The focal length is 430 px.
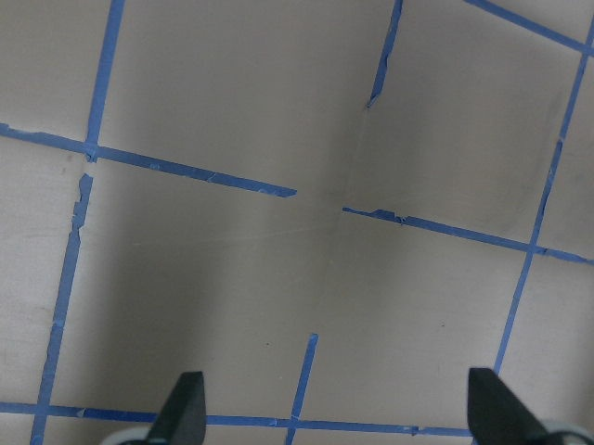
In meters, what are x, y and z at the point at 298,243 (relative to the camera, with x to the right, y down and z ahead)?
(-0.006, 0.020, 0.426)

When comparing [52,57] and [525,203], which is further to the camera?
[525,203]

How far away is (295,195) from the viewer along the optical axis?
417 millimetres

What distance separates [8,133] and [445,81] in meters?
0.395

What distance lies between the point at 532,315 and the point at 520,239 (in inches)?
4.05

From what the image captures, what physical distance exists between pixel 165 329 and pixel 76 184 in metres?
0.152

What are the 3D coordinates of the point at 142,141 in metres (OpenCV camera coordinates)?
(-0.138, -0.069, 0.370)

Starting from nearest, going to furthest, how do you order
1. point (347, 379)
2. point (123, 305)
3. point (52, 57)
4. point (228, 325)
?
point (52, 57) → point (123, 305) → point (228, 325) → point (347, 379)

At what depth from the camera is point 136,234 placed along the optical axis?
0.382 metres

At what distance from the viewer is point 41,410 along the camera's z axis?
385 millimetres

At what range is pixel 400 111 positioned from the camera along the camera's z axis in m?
0.432

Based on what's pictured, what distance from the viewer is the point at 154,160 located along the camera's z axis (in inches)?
14.80

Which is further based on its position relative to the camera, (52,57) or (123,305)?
(123,305)

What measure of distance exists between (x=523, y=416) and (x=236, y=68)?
0.349m

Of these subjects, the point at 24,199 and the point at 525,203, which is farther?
the point at 525,203

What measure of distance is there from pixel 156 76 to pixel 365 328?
32.0cm

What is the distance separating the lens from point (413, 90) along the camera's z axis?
432 millimetres

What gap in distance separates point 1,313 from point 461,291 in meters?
0.453

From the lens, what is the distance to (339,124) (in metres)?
0.417

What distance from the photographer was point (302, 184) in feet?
1.367

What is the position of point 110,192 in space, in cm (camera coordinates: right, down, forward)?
(-16.5, -2.6, 37.0)

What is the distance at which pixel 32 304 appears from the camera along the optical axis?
368 mm

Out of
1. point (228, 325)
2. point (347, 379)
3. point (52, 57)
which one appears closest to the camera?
point (52, 57)
